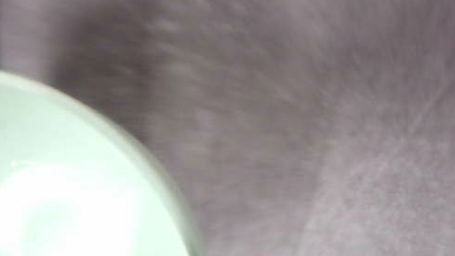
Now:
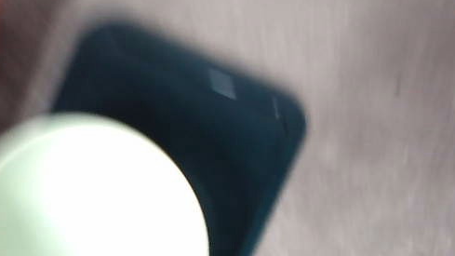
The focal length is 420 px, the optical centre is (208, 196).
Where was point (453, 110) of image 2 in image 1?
out of view
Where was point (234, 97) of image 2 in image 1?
out of view
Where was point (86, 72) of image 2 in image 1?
out of view
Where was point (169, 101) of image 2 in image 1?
out of view
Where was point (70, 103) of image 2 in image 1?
out of view
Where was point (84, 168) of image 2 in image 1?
out of view
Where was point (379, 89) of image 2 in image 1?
out of view
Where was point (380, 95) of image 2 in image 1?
out of view
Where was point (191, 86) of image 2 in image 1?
out of view
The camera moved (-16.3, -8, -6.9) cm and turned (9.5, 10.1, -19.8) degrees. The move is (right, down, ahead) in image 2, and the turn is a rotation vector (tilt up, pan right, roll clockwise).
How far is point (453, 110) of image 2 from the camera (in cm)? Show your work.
Same point in image 1: out of view, so can't triangulate
Depth by eye ≈ 26.6 cm
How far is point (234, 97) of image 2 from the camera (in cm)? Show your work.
Same point in image 1: out of view, so can't triangulate
Depth by eye ≈ 26.9 cm
